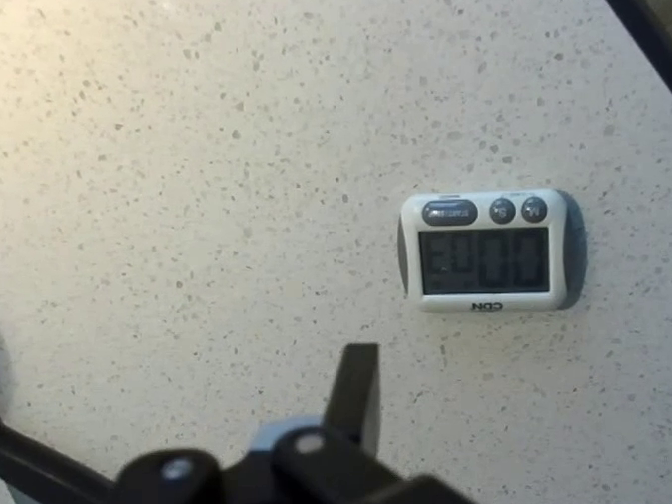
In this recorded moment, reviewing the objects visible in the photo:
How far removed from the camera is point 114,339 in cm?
43.5

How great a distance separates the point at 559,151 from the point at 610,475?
0.180 meters

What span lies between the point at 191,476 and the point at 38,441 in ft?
1.338

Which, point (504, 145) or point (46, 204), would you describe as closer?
point (504, 145)

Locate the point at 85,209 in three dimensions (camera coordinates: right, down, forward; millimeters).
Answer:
(-131, -22, 413)

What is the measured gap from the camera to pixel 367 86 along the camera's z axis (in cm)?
35.3

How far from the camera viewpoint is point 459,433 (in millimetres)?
395

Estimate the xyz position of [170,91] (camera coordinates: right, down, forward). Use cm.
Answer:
(-8.0, -7.9, 38.0)

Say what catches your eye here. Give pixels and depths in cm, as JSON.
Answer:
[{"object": "remote", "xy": [485, 252], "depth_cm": 34.6}]

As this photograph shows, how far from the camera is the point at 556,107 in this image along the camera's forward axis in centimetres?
33.2

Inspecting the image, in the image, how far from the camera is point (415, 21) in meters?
0.338

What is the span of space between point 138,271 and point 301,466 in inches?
12.80

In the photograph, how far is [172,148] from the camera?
389mm

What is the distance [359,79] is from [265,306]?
13.2 centimetres

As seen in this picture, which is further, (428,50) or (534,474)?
(534,474)

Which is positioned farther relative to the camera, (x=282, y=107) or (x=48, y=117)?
(x=48, y=117)

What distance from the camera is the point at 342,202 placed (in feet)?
1.226

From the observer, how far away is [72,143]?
40.2 centimetres
